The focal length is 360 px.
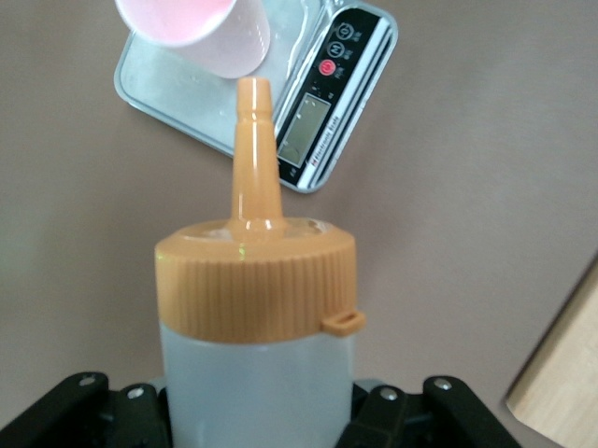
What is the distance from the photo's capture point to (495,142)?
269 millimetres

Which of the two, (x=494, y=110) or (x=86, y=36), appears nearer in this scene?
(x=494, y=110)

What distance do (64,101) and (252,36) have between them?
0.243m

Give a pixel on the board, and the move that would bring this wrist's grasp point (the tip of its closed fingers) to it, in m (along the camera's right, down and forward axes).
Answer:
[562,383], offset (0.195, 0.052, 0.089)

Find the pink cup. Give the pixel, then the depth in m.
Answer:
(200,28), 0.192 m

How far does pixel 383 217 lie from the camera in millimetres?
292

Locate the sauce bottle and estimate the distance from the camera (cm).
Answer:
[252,370], 7.3 cm

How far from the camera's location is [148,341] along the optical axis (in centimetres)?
35.2

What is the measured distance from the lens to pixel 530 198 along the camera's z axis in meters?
0.266

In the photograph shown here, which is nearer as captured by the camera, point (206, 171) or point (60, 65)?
point (206, 171)

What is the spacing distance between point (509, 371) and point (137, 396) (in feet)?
0.904

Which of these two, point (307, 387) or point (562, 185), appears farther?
point (562, 185)

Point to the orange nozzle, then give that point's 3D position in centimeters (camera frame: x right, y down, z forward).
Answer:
(254, 149), at (-1.2, -1.9, 9.2)

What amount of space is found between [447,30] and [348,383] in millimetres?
276

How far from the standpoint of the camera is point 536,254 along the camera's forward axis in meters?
0.267

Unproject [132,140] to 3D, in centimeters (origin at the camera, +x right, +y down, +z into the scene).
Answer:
(-16.1, -8.1, 34.3)

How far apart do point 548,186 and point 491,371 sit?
0.482 ft

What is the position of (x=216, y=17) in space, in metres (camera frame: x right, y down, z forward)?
(-0.045, -0.110, 0.189)

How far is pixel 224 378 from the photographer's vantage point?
7.4cm

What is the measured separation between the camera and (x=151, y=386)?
11.2 centimetres

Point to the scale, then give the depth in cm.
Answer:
[327,121], 27.8 cm

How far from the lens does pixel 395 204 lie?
0.949ft
